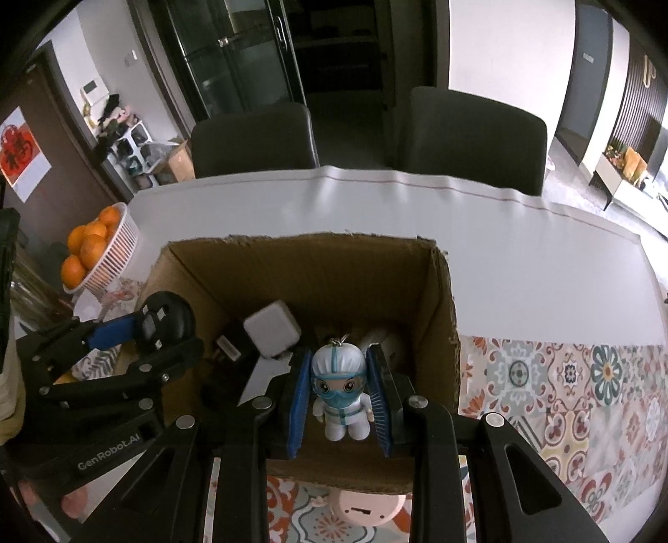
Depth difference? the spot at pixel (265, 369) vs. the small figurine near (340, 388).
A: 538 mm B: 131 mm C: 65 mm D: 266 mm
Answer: B
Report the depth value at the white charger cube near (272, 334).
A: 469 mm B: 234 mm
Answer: B
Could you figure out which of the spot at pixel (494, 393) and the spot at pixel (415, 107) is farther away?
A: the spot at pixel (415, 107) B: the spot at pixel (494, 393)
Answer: A
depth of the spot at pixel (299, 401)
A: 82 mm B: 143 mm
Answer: A
